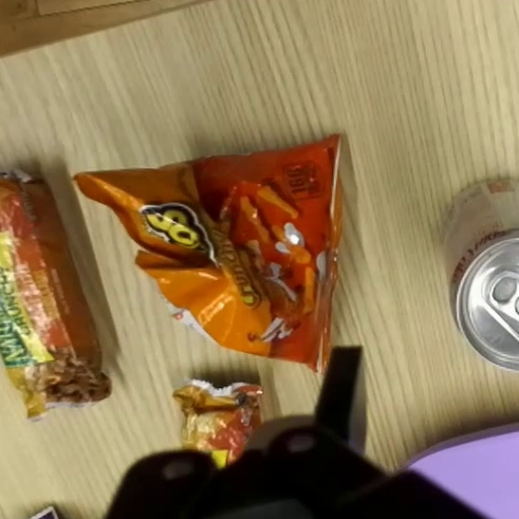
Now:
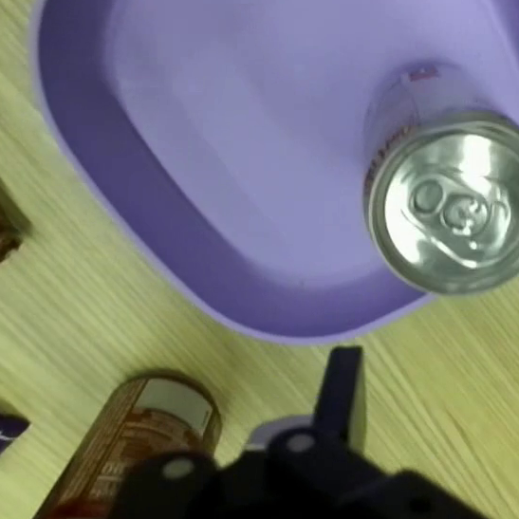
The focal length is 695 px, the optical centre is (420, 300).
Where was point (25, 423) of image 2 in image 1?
out of view
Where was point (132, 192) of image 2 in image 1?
out of view
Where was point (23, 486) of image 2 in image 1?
out of view
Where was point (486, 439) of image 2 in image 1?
out of view
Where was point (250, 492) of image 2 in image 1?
on the gripper
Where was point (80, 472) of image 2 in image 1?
out of view
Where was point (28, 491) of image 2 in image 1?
out of view
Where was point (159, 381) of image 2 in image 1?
out of view
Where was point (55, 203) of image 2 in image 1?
out of view
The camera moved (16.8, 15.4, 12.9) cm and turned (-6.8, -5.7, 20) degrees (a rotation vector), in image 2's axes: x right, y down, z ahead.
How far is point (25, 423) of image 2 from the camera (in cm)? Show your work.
In image 1: out of view, so can't triangulate
Depth by eye: about 34.8 cm
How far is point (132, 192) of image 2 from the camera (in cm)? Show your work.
In image 1: out of view, so can't triangulate
Depth by eye: about 28.8 cm
